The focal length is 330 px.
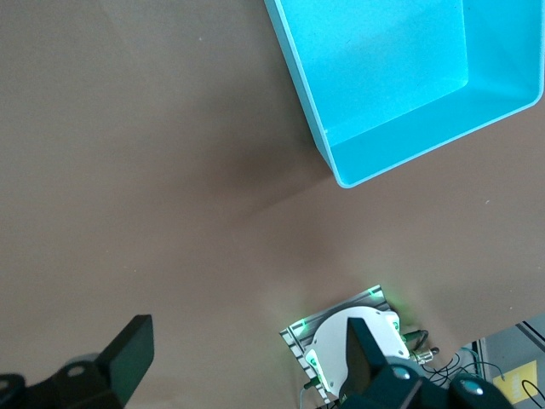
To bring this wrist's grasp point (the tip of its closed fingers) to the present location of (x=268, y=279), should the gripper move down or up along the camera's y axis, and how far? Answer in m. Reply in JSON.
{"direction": "down", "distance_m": 0.057}

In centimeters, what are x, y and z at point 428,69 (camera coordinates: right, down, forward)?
(19.6, -17.3, 41.5)

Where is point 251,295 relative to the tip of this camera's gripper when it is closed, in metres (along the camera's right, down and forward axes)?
(-0.026, 0.085, 0.371)

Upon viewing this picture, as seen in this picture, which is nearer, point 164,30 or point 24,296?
point 164,30

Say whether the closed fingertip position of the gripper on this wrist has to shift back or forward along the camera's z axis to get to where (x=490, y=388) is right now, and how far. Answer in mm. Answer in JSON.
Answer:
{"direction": "back", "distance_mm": 68}

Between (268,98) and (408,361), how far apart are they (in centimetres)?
46.5

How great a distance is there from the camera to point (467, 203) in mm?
528

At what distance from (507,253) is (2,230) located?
795mm

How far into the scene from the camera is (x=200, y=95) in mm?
384

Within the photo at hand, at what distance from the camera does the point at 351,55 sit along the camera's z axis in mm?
392

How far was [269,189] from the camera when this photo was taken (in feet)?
1.490

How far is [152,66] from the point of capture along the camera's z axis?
0.361m

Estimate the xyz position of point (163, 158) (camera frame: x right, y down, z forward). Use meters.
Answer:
(-0.139, -0.059, 0.409)

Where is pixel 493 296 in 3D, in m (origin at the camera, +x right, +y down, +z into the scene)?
(0.434, 0.180, 0.647)

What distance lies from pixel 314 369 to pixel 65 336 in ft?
1.382

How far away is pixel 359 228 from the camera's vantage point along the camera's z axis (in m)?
0.513

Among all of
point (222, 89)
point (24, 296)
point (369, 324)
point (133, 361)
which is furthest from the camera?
point (369, 324)

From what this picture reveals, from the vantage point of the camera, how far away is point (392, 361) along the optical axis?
48.9cm

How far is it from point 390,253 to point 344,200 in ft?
0.461

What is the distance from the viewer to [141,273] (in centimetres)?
48.0

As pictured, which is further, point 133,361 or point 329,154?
point 329,154

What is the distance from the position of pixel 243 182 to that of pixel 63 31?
0.253m

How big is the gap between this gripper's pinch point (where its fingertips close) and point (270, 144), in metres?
0.296

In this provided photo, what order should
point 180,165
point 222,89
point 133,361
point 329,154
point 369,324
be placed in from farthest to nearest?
1. point 369,324
2. point 180,165
3. point 222,89
4. point 329,154
5. point 133,361

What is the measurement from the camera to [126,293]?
1.610ft

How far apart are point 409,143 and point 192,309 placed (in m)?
0.401

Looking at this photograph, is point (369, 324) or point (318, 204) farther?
point (369, 324)
